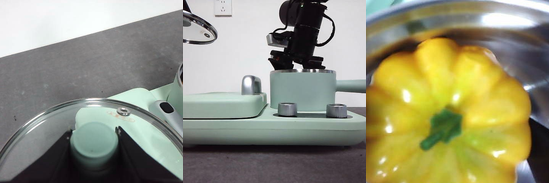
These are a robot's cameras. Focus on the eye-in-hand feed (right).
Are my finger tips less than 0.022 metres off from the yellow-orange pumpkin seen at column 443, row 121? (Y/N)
N

